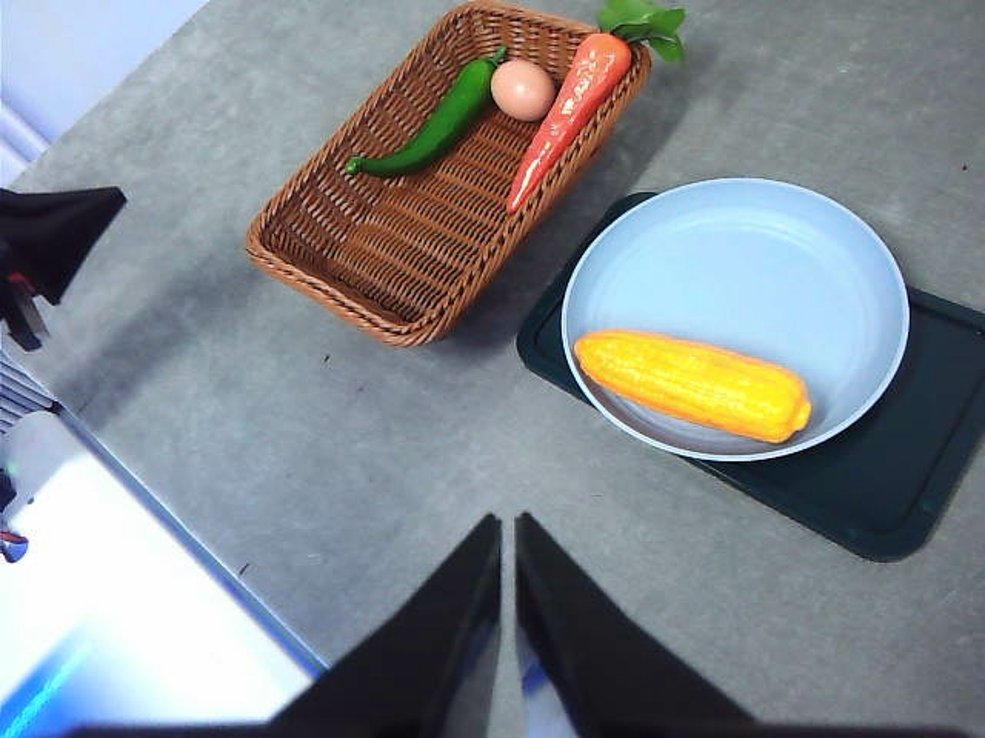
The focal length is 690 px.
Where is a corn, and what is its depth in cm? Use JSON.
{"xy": [693, 386], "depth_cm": 38.4}
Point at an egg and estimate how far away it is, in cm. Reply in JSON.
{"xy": [524, 88], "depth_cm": 53.8}
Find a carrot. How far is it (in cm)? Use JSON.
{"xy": [567, 111], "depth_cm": 48.9}
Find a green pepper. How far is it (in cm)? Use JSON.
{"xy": [433, 132], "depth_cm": 55.5}
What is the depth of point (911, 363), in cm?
40.5
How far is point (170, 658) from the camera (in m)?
0.435
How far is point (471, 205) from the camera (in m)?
0.542
